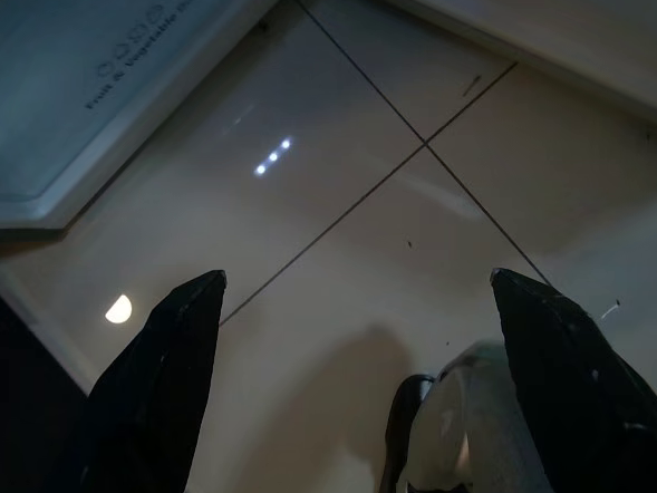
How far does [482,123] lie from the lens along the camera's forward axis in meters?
0.595

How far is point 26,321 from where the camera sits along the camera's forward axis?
2.146 ft

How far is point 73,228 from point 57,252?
0.042 m

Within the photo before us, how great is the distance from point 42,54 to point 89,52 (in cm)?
4.7

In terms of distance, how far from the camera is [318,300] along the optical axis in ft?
2.038

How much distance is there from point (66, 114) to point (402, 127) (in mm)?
403

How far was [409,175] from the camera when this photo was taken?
60.7cm

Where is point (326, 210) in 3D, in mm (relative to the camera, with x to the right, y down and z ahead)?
(-3, -49, 619)

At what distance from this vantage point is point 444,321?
0.604 metres

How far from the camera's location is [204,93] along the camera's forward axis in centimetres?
62.6

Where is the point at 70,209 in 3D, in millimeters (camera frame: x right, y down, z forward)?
(-341, -50, 603)

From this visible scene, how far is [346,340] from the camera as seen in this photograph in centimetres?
61.7

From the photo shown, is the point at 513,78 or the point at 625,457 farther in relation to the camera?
the point at 513,78

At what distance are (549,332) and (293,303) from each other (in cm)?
55.2

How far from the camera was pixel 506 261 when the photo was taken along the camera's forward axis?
0.596 meters

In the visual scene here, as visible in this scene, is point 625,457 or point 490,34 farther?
point 490,34

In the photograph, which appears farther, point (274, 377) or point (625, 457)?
point (274, 377)

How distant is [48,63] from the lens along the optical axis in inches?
17.22

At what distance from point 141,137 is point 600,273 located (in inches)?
24.55

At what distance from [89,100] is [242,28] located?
20.5 cm

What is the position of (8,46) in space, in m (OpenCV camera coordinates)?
(-0.276, -0.173, 0.392)
